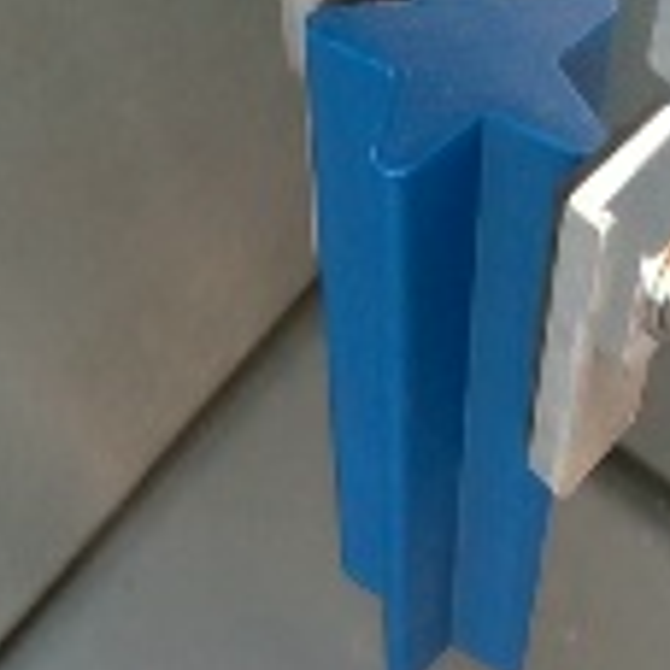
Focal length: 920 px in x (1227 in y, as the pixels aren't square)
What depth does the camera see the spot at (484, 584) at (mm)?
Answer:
167 millimetres
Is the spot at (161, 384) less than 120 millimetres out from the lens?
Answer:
no
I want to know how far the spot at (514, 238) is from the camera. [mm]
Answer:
126 millimetres
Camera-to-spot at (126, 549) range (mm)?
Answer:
272 millimetres
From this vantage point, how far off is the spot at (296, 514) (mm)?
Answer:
272 millimetres
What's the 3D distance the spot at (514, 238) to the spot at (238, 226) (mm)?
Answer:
182 millimetres
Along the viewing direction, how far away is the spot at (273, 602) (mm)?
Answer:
256 millimetres
